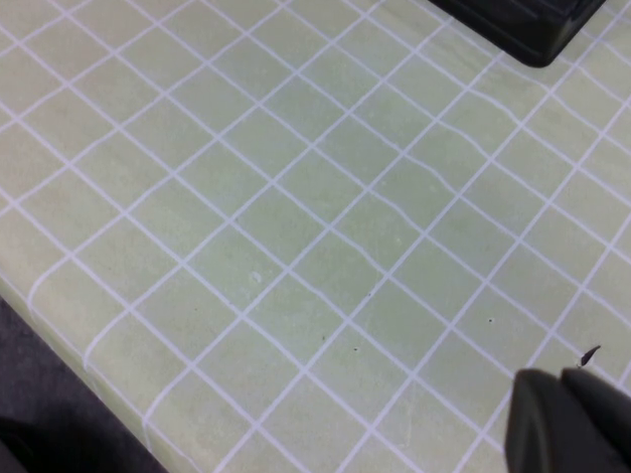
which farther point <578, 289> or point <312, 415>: Point <578, 289>.
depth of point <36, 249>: 359 mm.
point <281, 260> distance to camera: 378 mm.
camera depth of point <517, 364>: 370 mm.
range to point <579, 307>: 393 mm.
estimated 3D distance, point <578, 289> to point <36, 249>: 337 mm.
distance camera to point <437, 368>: 361 mm.
